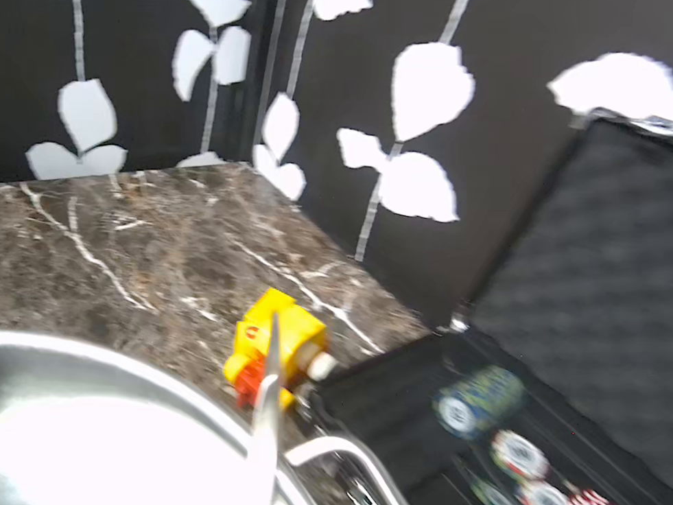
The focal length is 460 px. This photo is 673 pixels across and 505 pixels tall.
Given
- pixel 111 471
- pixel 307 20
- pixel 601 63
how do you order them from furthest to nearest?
pixel 307 20, pixel 601 63, pixel 111 471

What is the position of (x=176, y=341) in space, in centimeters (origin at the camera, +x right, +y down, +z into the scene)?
(-15.3, 7.9, 41.2)

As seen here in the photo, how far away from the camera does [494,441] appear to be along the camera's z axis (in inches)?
16.53

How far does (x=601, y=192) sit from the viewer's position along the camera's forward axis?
425mm

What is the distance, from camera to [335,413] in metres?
0.383

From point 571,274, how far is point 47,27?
0.626 m

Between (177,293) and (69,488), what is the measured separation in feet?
0.903

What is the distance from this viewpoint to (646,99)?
16.70 inches

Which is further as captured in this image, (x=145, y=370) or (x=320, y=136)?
(x=320, y=136)

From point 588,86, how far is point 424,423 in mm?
296

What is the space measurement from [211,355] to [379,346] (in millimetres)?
180

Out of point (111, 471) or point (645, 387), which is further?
point (645, 387)

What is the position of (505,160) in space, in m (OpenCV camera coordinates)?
(0.157, -0.080, 0.508)

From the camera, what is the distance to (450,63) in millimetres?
537

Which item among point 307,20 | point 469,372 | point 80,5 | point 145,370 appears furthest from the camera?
point 307,20

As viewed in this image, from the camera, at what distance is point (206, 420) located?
16.8 centimetres

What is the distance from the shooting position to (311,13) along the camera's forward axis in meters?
0.671

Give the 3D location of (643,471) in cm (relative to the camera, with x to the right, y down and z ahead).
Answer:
(23.5, 16.3, 40.5)

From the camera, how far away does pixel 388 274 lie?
2.064 ft

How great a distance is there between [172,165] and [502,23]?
495 millimetres

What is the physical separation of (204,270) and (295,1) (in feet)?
1.313

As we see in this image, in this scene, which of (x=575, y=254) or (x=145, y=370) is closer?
(x=145, y=370)

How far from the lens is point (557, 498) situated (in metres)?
0.393
